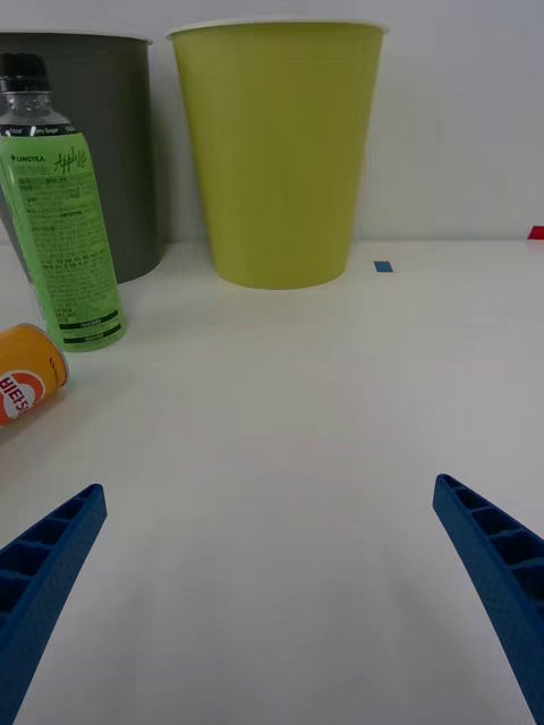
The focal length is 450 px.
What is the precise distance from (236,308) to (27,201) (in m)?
0.199

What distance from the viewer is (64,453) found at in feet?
0.880

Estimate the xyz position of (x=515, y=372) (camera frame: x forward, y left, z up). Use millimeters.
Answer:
(336, -186, -7)

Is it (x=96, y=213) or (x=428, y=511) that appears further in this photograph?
(x=96, y=213)

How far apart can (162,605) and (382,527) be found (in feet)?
0.358

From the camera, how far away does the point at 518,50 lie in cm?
50.1

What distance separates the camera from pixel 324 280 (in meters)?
0.488

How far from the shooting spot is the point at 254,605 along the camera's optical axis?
188 mm

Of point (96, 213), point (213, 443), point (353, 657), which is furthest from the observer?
point (96, 213)

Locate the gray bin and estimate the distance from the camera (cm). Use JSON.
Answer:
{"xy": [113, 160], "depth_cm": 43.6}

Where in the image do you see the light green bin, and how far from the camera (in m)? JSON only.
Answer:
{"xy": [278, 148], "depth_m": 0.397}

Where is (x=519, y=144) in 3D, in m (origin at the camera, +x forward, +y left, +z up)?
(0.554, -0.314, 0.276)

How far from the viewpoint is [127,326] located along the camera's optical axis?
1.347 feet

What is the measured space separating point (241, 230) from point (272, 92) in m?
0.127

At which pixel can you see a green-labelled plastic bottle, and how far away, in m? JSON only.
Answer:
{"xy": [62, 216], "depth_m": 0.309}

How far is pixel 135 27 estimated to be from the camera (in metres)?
0.499

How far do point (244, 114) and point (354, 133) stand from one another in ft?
0.350

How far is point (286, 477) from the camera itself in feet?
0.821

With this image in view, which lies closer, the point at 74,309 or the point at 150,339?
the point at 74,309

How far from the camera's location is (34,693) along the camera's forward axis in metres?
0.162
